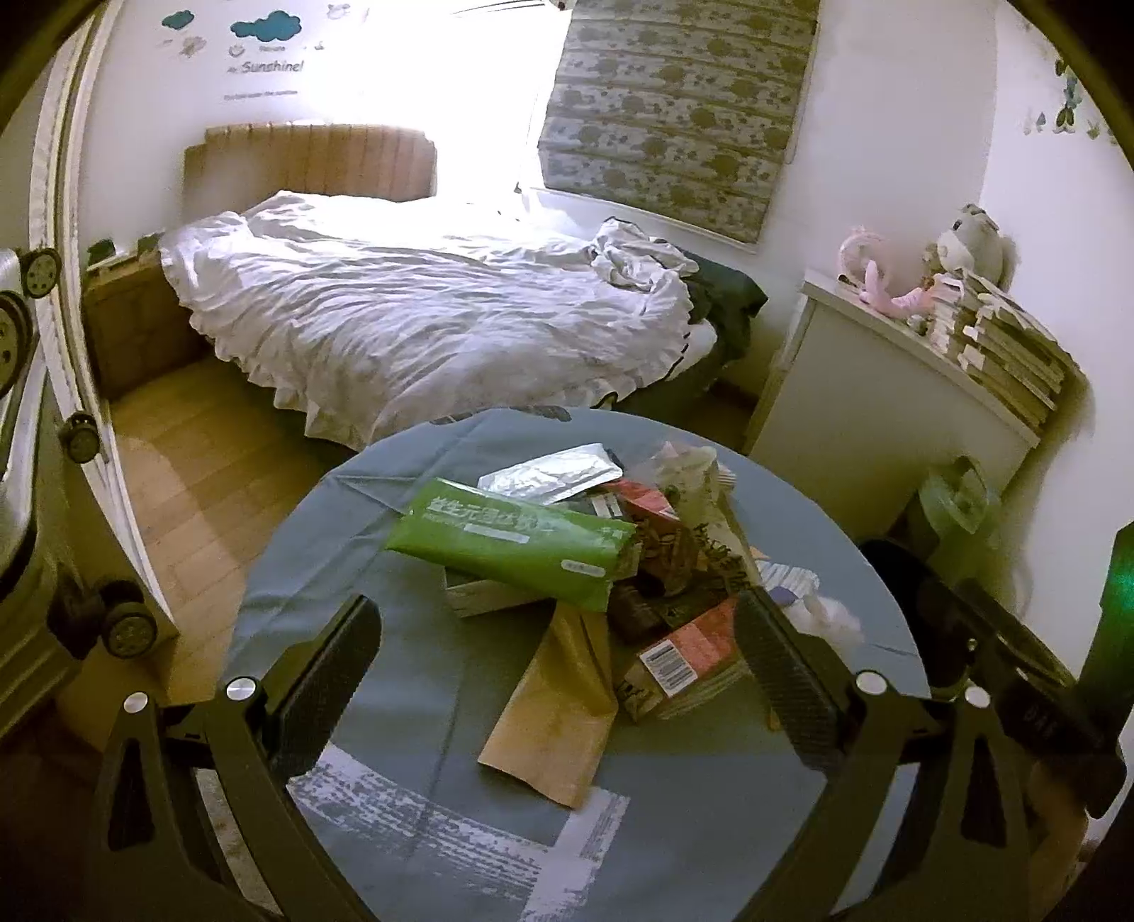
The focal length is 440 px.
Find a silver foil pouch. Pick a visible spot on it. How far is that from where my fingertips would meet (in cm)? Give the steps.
Where the fingertips would meet: pixel (557, 588), depth: about 13.1 cm
Silver foil pouch: pixel (549, 474), depth: about 30.0 cm
Forward = object depth - fingertip depth = 30.0 - 13.1 = 16.9 cm
Right of the fingertips: about -0.5 cm
Down from the fingertips: about -3.5 cm
Total distance = sqrt(forward^2 + right^2 + down^2) = sqrt(16.9^2 + (-0.5)^2 + (-3.5)^2) = 17.3 cm
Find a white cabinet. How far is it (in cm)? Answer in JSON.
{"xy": [892, 398], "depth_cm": 63.7}
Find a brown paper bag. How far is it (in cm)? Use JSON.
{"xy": [560, 710], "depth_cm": 21.9}
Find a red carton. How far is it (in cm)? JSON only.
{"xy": [690, 650], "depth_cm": 22.2}
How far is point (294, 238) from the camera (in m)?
1.39
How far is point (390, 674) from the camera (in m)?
0.22
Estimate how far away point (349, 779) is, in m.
0.17
